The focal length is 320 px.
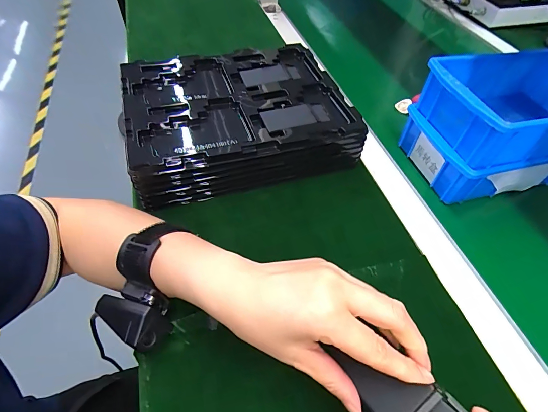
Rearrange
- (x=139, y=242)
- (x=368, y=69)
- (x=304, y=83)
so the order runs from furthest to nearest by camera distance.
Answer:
(x=368, y=69) → (x=304, y=83) → (x=139, y=242)

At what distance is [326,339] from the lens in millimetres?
187

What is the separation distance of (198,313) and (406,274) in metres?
0.216

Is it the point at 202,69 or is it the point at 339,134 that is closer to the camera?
the point at 339,134

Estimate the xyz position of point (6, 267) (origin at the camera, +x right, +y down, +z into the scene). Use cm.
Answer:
(-20.4, 4.7, 24.1)

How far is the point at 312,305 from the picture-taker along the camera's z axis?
18.9 centimetres

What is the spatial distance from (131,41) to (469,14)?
0.757 metres

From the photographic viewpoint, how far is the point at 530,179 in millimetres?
398

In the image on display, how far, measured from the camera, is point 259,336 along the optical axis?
8.22 inches

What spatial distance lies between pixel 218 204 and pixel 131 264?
0.137 m

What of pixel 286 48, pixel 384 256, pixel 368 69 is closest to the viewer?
pixel 384 256

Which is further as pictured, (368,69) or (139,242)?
(368,69)

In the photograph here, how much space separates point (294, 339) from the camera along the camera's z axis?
198 millimetres

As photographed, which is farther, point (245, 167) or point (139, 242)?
point (245, 167)

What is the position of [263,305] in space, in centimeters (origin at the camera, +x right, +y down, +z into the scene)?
(-0.7, 6.4, 20.4)

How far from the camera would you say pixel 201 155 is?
0.334m

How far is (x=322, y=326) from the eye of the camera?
18.6 centimetres

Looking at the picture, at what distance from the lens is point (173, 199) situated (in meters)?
0.357

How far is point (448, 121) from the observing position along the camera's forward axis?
366mm

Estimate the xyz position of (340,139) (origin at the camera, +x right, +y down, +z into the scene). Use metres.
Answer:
(0.079, -0.079, 0.377)

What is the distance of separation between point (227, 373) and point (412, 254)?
0.741 ft

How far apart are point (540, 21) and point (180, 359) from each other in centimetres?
100.1

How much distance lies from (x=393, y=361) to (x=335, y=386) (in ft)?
0.145
